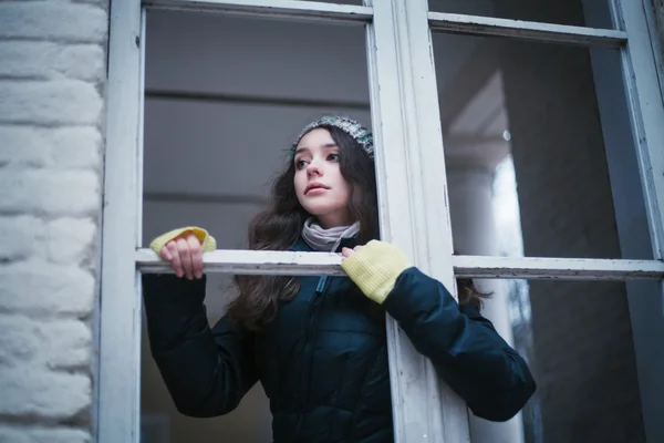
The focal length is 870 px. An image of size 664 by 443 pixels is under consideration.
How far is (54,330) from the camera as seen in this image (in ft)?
4.63

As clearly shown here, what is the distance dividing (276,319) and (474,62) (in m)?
2.14

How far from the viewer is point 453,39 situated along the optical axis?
148 inches

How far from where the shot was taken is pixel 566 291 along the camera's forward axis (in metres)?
3.35

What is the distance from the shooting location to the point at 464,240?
380 centimetres

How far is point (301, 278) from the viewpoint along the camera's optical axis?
2.05 metres

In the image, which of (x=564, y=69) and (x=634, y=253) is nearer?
(x=634, y=253)

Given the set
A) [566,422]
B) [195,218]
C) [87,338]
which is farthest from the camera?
[195,218]

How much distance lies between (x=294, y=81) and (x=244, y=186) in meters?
0.52

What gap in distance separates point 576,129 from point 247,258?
2.07 meters

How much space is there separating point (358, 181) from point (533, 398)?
1794 millimetres

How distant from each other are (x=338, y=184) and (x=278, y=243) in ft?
0.73

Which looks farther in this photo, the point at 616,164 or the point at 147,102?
the point at 147,102

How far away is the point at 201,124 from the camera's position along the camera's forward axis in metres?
3.80

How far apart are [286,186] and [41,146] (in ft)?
3.02

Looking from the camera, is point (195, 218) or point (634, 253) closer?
point (634, 253)

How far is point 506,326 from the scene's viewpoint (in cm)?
380

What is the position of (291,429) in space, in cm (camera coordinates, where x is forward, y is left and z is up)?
(188, 9, -45)

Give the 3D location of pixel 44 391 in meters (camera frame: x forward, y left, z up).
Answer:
(1.38, 0.46, -0.27)

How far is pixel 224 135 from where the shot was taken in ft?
12.7

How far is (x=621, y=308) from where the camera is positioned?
2.95 m

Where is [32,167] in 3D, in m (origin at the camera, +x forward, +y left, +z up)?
(1.50, 0.52, 0.09)

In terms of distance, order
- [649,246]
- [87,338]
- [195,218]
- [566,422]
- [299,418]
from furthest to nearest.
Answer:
[195,218] → [566,422] → [649,246] → [299,418] → [87,338]
